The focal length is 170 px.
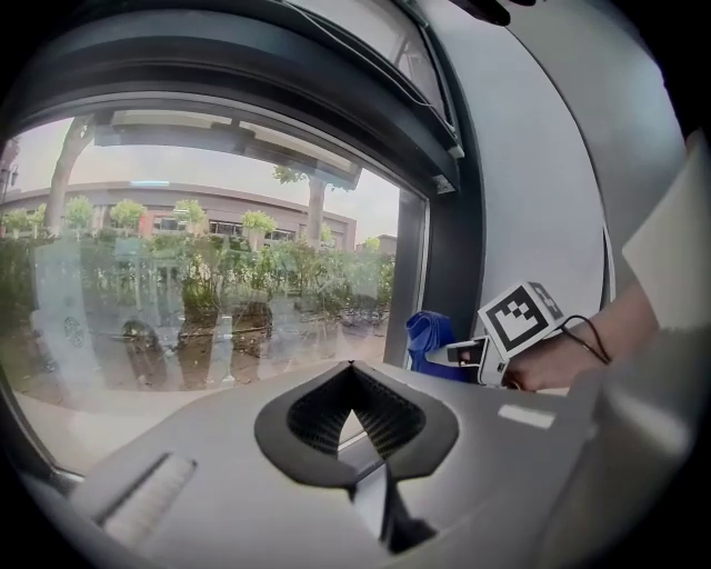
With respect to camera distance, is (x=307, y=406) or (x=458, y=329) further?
(x=458, y=329)

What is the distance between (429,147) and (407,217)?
0.17m

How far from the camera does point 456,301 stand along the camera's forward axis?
0.32 meters

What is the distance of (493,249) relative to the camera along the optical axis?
0.940 feet

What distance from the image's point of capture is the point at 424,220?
36.3cm

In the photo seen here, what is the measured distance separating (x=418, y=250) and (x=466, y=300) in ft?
0.50

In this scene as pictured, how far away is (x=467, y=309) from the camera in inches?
12.01

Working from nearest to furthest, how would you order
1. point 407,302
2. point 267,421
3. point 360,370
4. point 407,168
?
point 267,421 → point 360,370 → point 407,168 → point 407,302

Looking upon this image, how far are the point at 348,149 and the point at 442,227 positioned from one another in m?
0.25

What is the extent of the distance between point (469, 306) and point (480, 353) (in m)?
0.16

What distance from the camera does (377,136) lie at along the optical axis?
0.19 m

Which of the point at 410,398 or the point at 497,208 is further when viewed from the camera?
the point at 497,208

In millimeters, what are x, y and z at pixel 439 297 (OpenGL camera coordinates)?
(192, -33, -346)

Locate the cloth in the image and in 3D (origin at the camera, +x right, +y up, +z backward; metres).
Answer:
(428,340), at (0.116, -0.089, -0.237)

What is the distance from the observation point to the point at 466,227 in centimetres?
29.9

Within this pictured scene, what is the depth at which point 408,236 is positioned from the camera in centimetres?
38.3

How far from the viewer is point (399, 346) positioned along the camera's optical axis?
0.41 meters

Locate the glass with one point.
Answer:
(200, 278)

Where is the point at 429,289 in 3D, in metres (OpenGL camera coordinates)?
(0.175, -0.016, -0.362)
